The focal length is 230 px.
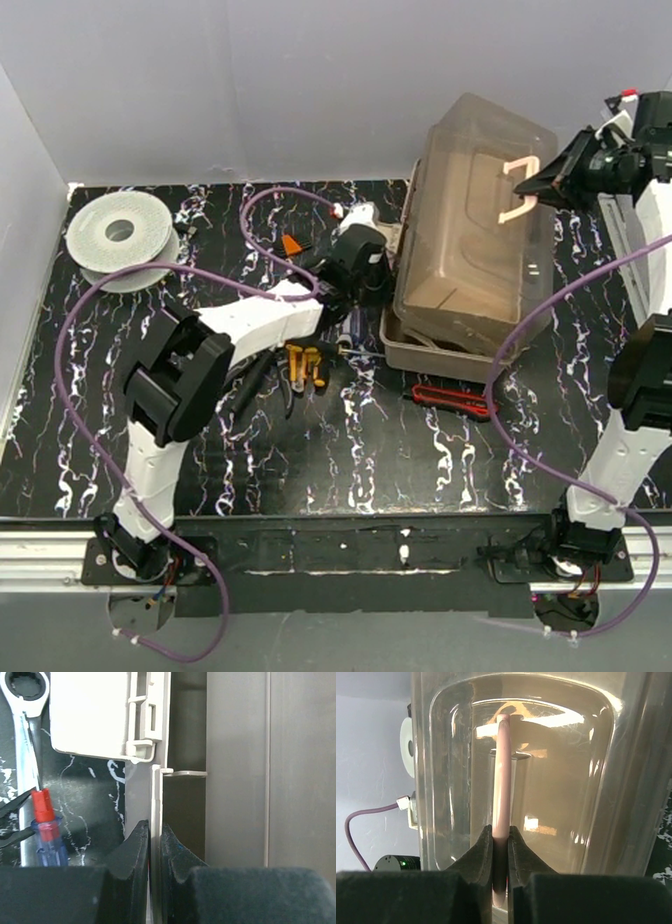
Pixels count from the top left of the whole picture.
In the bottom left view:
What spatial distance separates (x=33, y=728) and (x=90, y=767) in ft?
0.18

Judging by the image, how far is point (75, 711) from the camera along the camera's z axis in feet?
0.38

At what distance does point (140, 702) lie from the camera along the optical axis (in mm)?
130

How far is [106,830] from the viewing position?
212 millimetres

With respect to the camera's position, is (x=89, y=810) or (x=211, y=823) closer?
(x=211, y=823)

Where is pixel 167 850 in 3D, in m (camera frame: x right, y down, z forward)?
(0.000, 0.022, 0.093)

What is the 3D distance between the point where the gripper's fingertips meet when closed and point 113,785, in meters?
0.09

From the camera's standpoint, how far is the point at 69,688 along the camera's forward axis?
11.4cm

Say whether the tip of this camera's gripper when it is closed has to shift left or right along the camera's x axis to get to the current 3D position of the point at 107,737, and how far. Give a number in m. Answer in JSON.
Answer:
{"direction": "left", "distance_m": 0.025}

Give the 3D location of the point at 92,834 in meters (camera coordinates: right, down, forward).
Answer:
(-0.069, 0.033, 0.206)

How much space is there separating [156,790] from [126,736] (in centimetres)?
3.8

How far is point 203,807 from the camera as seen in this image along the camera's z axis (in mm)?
179

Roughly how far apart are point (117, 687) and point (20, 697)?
0.332 ft

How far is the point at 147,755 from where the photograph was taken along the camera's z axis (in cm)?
13.4

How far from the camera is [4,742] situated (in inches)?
6.83

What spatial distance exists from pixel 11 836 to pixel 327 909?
0.679 feet

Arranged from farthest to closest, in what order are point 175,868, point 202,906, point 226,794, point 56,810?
point 56,810
point 226,794
point 175,868
point 202,906

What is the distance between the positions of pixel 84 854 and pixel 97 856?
0.039 ft

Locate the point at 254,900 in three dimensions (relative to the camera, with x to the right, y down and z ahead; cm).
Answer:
(1.1, 1.4, 3.0)

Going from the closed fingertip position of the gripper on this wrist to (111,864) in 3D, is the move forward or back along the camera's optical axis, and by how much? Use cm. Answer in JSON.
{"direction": "back", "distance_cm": 7.0}

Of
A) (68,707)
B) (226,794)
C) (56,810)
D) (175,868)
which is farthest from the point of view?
(56,810)

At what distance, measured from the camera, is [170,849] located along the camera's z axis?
0.10 m

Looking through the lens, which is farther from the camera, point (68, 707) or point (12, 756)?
point (12, 756)

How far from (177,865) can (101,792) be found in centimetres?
14.9

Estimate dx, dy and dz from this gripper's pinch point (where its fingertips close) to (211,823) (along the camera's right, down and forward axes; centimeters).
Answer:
(4.2, -0.1, 2.2)

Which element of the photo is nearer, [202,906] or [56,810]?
[202,906]

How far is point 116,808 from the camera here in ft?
0.71
